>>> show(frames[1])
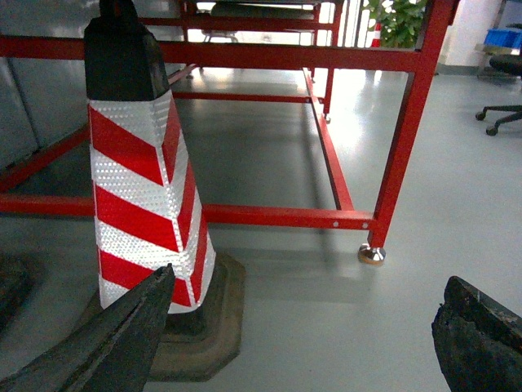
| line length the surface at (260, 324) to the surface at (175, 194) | 38 centimeters |
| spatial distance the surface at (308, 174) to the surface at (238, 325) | 83 centimeters |
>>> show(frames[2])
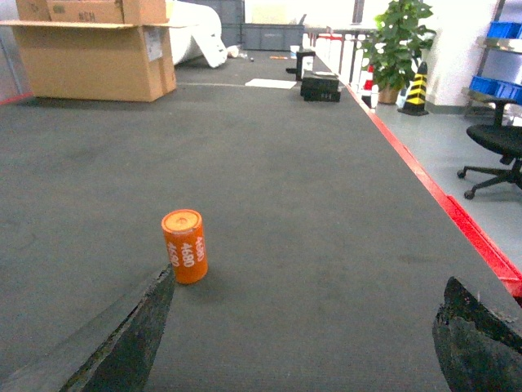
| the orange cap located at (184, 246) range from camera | 37 centimeters |
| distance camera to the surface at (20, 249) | 46 centimeters |
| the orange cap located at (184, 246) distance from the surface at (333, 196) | 33 centimeters |
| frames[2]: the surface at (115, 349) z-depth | 7 centimeters |
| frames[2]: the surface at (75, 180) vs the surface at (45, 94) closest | the surface at (75, 180) |
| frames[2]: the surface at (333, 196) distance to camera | 61 centimeters |
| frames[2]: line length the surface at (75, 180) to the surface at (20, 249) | 22 centimeters |
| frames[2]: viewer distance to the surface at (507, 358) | 7 centimeters |
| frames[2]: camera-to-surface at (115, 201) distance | 58 centimeters |
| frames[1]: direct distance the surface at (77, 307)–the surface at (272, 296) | 47 centimeters |
